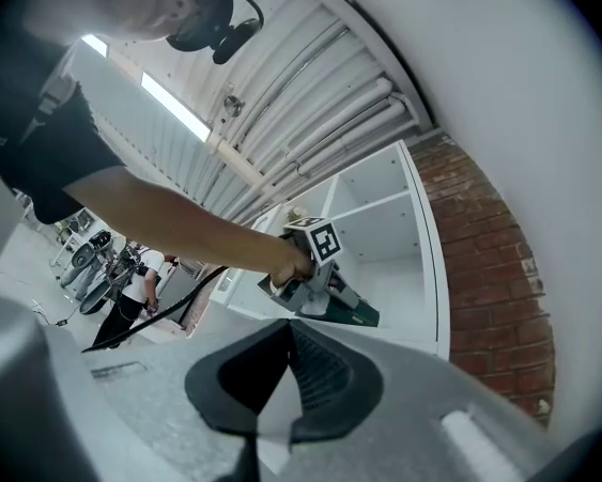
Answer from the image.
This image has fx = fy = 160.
Query: Along the viewing direction, how far away is the surface at (313, 227)?
a) 0.05 m
b) 0.54 m
c) 0.25 m
d) 0.12 m
Result: c
Query: The surface at (287, 115) is how far from the camera?
a) 3.11 m
b) 0.67 m
c) 1.45 m
Result: c
Query: What's the depth of the surface at (210, 189) in this frame?
a) 2.83 m
b) 1.02 m
c) 1.70 m
d) 4.70 m
Result: a
Query: How far is the surface at (423, 154) away from the surface at (238, 207)?
a) 2.32 m
b) 1.50 m
Result: a
